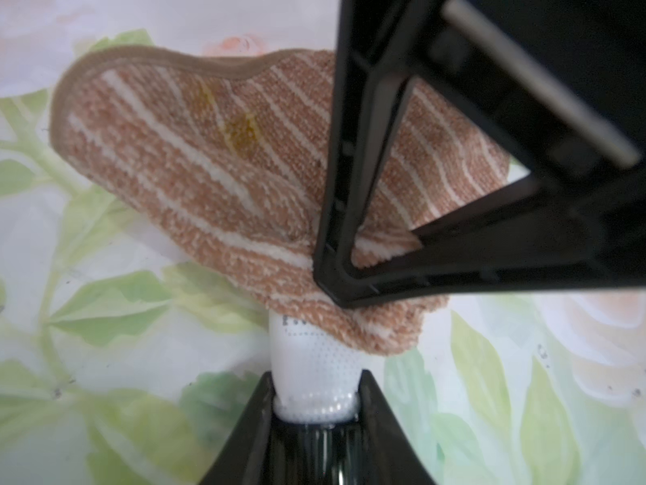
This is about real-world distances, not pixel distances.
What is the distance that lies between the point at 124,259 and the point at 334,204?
85 millimetres

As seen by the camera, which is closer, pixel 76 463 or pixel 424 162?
pixel 76 463

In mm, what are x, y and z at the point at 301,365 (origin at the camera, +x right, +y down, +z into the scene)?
(-6, 34, 82)

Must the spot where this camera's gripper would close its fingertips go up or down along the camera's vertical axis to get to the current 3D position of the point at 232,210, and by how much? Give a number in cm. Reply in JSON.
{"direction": "up", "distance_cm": 5.7}

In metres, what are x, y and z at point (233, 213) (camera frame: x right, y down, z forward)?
(-0.026, -0.008, 0.080)

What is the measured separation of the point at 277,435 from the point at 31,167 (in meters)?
0.132

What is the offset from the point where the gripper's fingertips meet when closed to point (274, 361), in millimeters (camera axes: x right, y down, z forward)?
(-15, -13, -10)

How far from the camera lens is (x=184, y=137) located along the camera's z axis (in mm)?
76

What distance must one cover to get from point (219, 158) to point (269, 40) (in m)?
0.111

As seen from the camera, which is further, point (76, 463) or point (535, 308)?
point (535, 308)

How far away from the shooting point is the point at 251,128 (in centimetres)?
10.4

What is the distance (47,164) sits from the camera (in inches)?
4.20

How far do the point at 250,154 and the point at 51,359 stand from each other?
0.090 m

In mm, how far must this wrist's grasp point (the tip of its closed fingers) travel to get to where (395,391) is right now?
29

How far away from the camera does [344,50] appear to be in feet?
0.140

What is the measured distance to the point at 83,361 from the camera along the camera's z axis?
0.291 feet

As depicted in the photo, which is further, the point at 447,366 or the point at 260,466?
the point at 447,366

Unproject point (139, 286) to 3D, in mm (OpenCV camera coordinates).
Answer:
(-67, 15, 99)

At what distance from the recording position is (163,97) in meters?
0.077

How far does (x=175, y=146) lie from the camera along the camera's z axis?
0.245 ft

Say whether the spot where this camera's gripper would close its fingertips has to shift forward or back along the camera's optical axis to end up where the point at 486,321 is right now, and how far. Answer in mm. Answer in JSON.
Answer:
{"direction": "forward", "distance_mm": 27}

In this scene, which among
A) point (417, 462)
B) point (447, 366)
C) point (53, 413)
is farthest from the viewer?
point (447, 366)

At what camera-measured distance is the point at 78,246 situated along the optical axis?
9.9 centimetres

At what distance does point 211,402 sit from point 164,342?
25 millimetres

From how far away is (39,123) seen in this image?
0.366ft

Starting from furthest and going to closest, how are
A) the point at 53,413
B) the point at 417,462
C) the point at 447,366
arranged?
the point at 447,366 → the point at 53,413 → the point at 417,462
